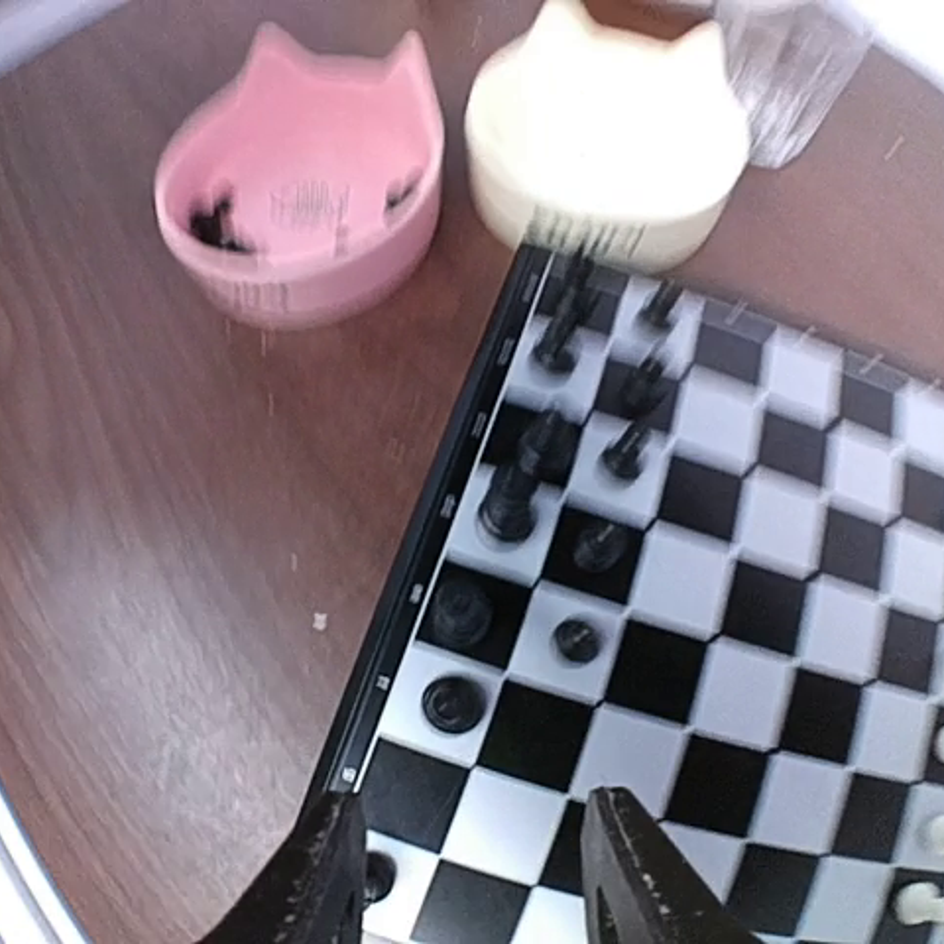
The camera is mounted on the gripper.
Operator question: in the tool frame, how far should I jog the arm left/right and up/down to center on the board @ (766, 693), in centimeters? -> 9.9 centimeters to the right, 6.3 centimeters down
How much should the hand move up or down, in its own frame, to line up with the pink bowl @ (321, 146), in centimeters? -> 11.2 centimeters up
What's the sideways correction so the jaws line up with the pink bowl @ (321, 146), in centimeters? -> 7.3 centimeters to the left
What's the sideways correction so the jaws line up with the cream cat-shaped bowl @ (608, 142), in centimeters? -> 6.9 centimeters to the right
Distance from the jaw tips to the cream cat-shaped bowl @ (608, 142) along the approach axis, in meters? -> approximately 0.275 meters
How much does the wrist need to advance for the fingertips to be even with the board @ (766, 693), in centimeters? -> approximately 9.1 centimeters
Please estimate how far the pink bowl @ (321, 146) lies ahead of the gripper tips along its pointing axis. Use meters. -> approximately 0.275 meters
